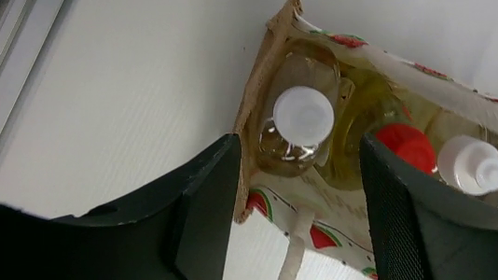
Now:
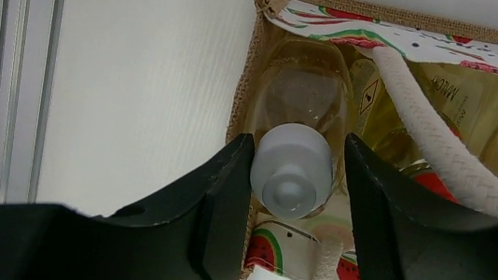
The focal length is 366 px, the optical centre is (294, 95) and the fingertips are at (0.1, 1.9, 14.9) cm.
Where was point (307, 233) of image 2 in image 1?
[287, 202]
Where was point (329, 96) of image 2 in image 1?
[327, 78]
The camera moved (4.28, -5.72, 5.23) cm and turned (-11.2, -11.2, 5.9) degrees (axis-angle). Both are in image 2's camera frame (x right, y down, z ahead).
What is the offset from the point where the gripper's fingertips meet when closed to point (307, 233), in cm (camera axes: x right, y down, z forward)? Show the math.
Match in image 1: (287, 202)
Lens distortion: small
Without the rotation = (287, 202) rotated by (11.2, 11.2, -5.9) degrees = (366, 125)
Shift in y = 125 - 233 = -108 px
Pixels from centre = 125 - 95 = 30 px
Depth = (focal length · move down - pixels from centre · move ahead) / shift = (366 · (-5.72) - 30 · 5.23) / (-108) = (-2093.52 - 156.9) / (-108) = -2250.42 / (-108) = 20.8 cm
Right of the camera = (x - centre x) · depth / focal length = (307 - 294) · 20.8 / 366 = 0.7 cm
Down from the camera = (y - centre y) · depth / focal length = (233 - 95) · 20.8 / 366 = 7.8 cm
Offset = (right, down, depth) - fingertips = (0.7, 7.8, 20.8) - (0.1, 1.9, 14.9) = (0.6, 5.9, 5.9) cm
Is that point where the fingertips would close? no
